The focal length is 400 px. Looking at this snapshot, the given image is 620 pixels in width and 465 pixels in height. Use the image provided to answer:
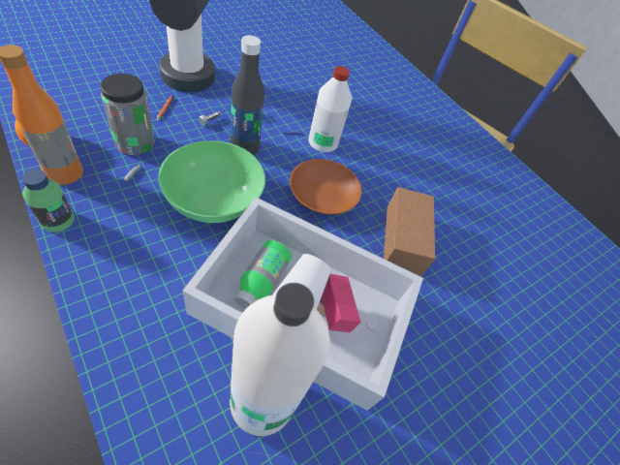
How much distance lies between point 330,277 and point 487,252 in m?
0.368

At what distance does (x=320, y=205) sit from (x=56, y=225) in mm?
445

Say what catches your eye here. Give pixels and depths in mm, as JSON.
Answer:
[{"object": "block", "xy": [340, 304], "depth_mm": 568}, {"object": "bottle", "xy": [276, 358], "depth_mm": 325}, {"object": "bowl", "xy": [211, 180], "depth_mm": 758}]

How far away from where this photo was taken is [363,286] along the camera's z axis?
2.237 feet

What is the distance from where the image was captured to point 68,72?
0.875 meters

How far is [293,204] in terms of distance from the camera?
76.4 centimetres

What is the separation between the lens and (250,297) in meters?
0.589

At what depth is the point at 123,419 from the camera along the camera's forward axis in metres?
0.507

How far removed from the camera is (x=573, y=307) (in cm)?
73.7

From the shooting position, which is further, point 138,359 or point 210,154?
point 210,154

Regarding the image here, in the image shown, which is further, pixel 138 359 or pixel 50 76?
pixel 50 76

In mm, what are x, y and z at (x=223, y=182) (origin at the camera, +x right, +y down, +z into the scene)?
(-165, -95, 760)

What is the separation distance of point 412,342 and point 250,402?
327 millimetres

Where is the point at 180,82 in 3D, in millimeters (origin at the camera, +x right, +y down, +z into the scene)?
(-286, -331, 881)

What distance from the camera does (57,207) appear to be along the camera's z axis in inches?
24.04

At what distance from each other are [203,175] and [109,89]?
20.7 cm

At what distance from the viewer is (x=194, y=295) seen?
0.541 m

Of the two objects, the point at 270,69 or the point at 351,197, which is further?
the point at 270,69
